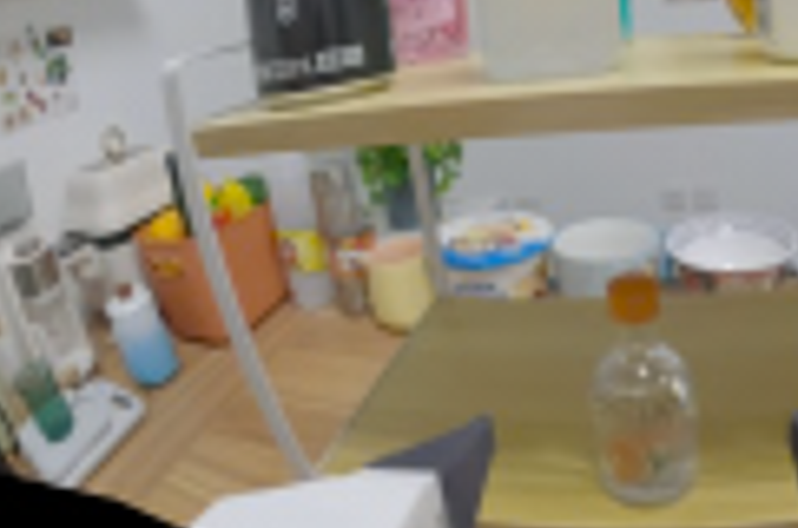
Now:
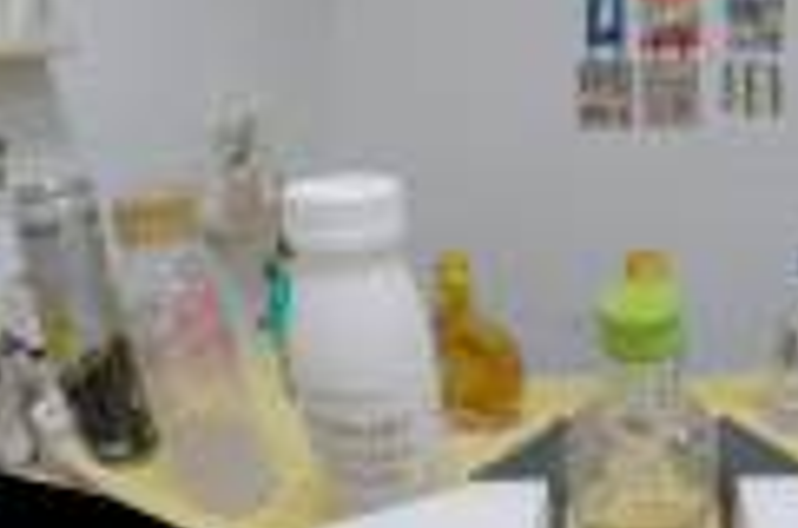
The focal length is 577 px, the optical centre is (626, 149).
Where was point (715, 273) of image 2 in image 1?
out of view
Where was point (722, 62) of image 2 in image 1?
out of view
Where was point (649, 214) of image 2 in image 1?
hidden
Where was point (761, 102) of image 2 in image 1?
out of view
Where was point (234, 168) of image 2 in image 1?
hidden
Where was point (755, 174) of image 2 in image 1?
out of view
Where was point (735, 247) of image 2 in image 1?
out of view
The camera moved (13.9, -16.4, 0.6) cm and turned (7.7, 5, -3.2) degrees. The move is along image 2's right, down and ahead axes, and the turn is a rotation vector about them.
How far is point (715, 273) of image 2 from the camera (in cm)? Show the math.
In image 1: out of view, so can't triangulate
Estimated depth ≈ 202.7 cm
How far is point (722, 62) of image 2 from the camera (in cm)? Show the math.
In image 1: out of view, so can't triangulate
Estimated depth ≈ 194.8 cm
